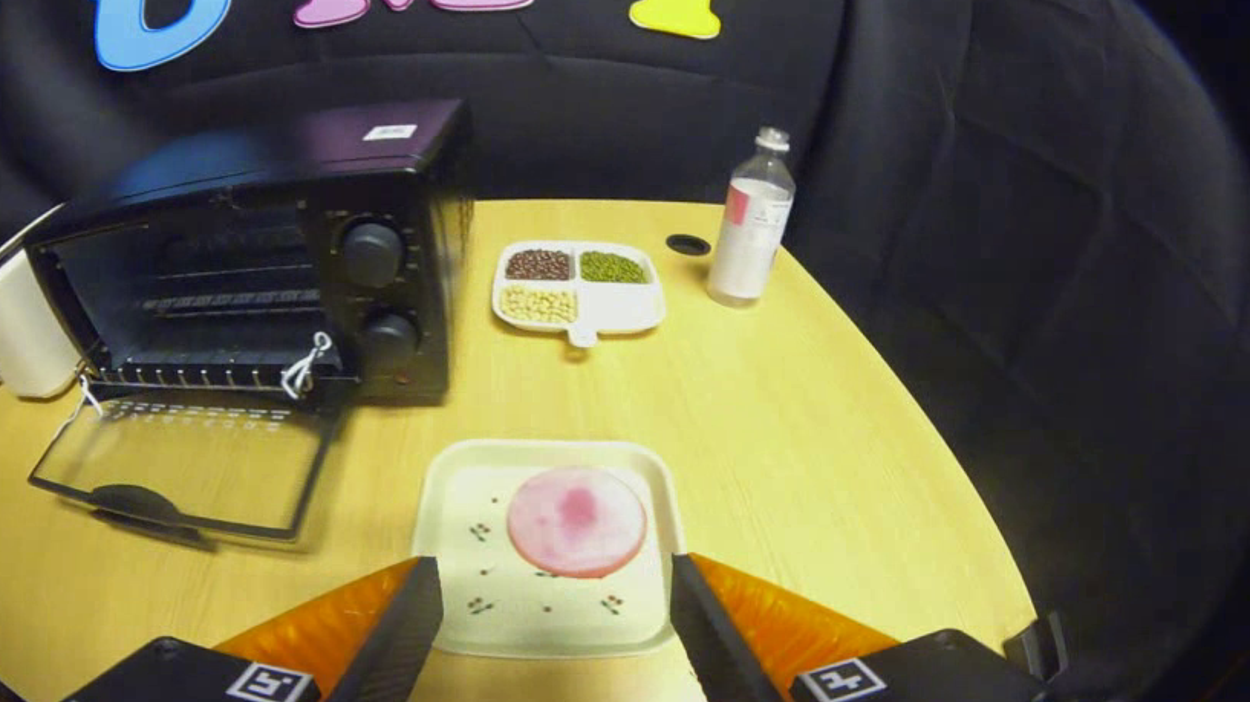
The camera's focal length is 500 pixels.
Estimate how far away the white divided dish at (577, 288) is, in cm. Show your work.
Physical size ≈ 15.6 cm
Edges: (491, 294), (663, 294)
Apparent size = 663 - 491 = 172 px
Depth = focal length × physical size / apparent size = 500 × 15.6 / 172 = 45.3 cm
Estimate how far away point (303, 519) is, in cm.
25.8
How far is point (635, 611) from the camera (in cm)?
23.1
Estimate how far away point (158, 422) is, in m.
0.319
